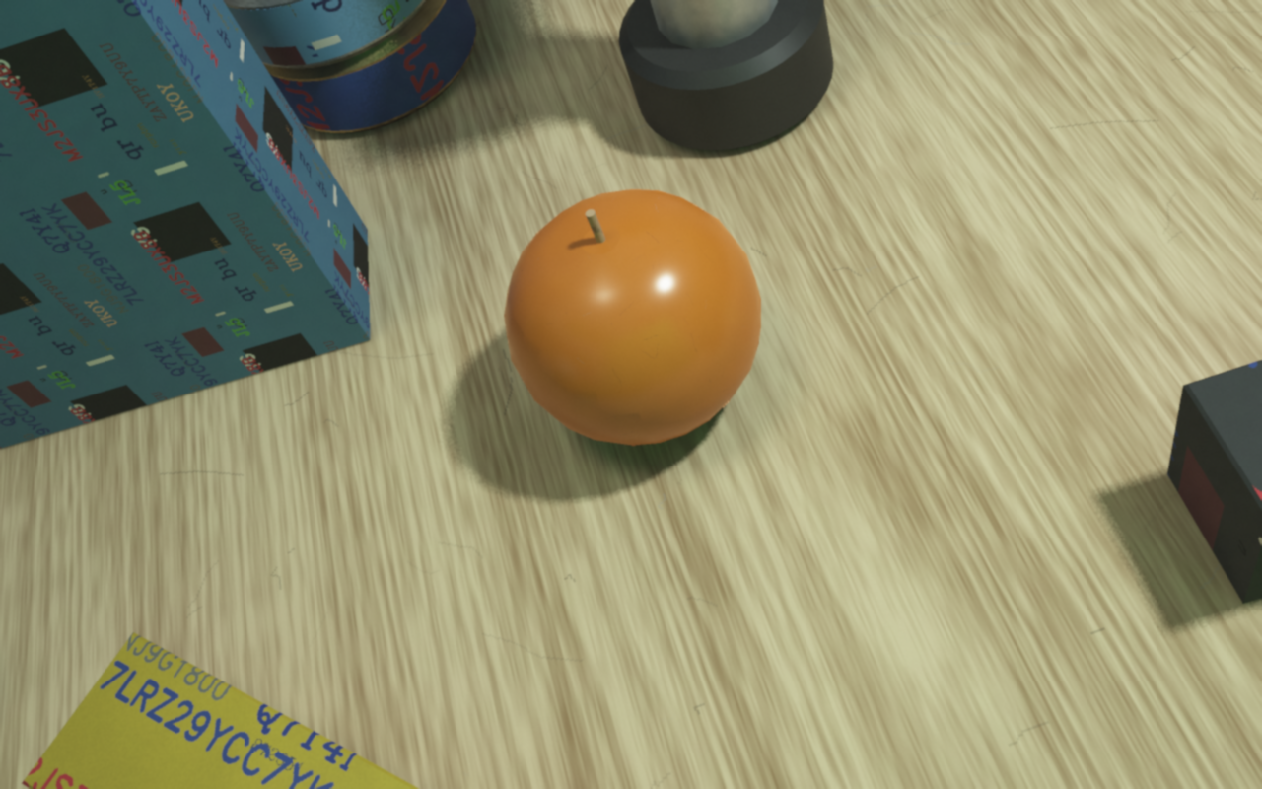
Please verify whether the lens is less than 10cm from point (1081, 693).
No.
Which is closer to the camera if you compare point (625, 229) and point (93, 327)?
Point (625, 229).
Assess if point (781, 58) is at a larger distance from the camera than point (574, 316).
Yes.
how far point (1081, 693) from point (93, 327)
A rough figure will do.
Around 31cm.
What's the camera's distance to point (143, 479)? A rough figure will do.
Around 40cm.
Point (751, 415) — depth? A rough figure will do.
Around 36cm.
